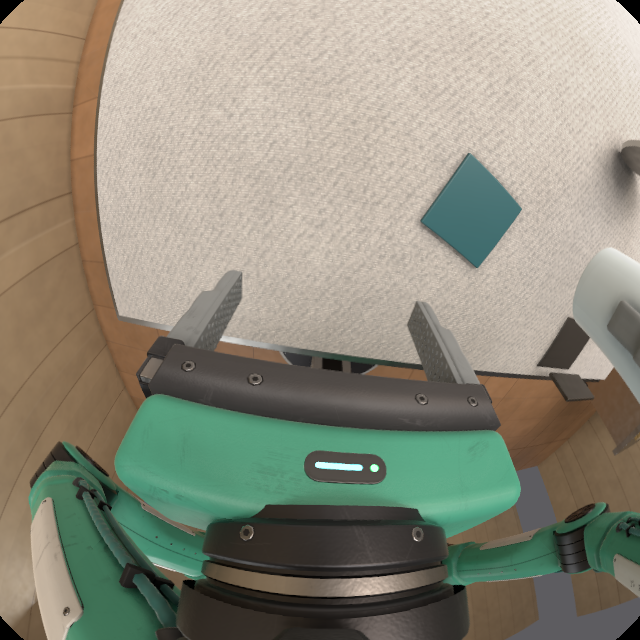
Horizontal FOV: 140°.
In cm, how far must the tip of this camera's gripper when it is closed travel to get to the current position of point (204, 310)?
7.8

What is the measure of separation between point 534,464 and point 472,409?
5.54 meters

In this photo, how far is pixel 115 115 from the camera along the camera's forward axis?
0.761ft

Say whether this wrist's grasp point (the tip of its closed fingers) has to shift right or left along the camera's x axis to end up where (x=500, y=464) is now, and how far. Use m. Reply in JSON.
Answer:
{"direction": "right", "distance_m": 0.046}

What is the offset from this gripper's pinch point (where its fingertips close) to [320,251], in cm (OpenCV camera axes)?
(-0.5, -8.6, 20.6)

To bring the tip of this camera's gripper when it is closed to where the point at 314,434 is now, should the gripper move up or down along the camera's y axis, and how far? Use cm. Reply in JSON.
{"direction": "down", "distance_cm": 4.1}

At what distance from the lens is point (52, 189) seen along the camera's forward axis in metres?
0.83

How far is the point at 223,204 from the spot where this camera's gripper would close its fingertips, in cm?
26.7

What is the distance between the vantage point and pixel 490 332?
1.446 feet

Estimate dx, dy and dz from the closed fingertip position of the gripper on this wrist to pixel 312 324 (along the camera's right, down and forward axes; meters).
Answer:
(-0.018, 0.021, 0.279)

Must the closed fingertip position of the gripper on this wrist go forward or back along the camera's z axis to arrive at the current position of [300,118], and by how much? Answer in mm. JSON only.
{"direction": "forward", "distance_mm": 101}

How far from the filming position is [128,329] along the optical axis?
160.5cm

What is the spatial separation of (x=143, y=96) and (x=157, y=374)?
17.24 inches

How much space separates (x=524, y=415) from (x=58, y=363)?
418.0 cm

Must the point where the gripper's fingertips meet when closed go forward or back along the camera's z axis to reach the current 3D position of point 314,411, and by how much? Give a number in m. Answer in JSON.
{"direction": "back", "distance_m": 0.098}

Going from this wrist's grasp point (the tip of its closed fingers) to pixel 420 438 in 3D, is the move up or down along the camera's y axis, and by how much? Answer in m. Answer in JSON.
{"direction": "down", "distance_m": 0.045}

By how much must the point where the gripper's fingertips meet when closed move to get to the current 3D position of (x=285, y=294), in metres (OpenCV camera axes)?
(-0.060, -0.027, 0.248)

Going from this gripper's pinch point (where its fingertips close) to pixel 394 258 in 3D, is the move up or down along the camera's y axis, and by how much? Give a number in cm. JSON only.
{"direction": "up", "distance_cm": 7.8}

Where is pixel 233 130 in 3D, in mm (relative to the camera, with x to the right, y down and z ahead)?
(-115, -251, 272)

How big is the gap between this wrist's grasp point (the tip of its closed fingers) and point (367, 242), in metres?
0.23
